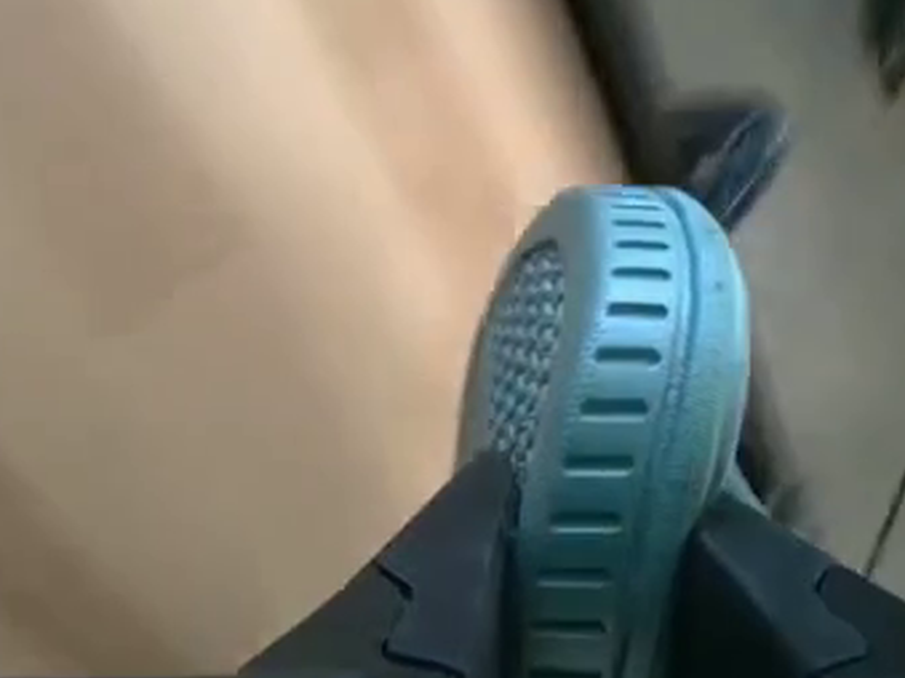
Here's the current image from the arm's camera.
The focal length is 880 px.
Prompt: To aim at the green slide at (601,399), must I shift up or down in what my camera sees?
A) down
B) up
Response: B

